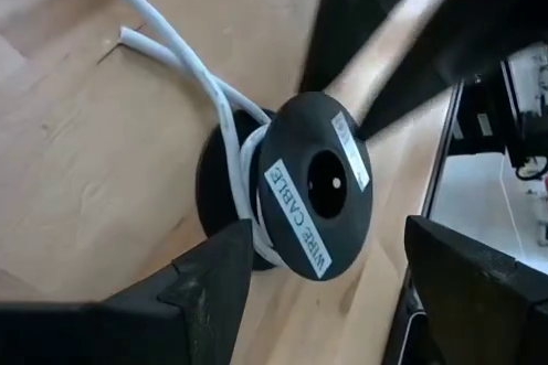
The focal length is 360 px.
### Is the black disc at column 305, row 160 at a distance of less than 4 cm from the tips of the gripper fingers? Yes or no?
Yes.

